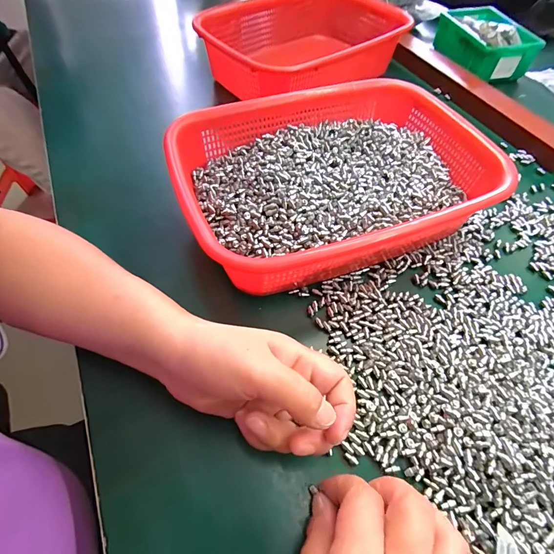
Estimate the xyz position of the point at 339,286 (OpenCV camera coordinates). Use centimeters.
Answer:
(5.6, 0.9, 30.3)

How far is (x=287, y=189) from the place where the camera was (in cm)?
31.1

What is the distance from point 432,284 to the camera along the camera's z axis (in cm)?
30.9

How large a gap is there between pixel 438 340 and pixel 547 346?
0.086m

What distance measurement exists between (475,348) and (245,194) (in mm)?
238

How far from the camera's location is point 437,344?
273mm

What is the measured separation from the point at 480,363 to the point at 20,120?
0.991 m

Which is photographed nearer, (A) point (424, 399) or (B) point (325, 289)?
(A) point (424, 399)

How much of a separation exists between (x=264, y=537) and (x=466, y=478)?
5.25 inches

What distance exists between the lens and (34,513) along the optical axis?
0.641ft

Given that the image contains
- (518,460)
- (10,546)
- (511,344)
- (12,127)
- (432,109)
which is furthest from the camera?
(12,127)

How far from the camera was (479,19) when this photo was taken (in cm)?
58.2

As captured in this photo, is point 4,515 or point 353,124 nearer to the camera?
point 4,515

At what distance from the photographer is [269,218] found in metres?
0.301

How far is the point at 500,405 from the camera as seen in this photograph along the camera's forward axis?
0.238 meters

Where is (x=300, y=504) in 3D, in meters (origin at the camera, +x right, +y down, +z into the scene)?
(0.015, 0.144, 0.213)

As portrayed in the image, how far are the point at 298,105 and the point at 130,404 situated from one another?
1.349 feet

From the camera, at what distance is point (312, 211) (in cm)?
30.2

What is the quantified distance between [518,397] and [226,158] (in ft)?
1.065

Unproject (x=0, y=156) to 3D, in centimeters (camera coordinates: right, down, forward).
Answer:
(-65.2, -28.4, 79.2)

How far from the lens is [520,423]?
230mm

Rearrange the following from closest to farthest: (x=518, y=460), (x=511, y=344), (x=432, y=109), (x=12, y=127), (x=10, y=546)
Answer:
(x=10, y=546), (x=518, y=460), (x=511, y=344), (x=432, y=109), (x=12, y=127)

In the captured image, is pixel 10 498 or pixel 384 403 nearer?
pixel 10 498
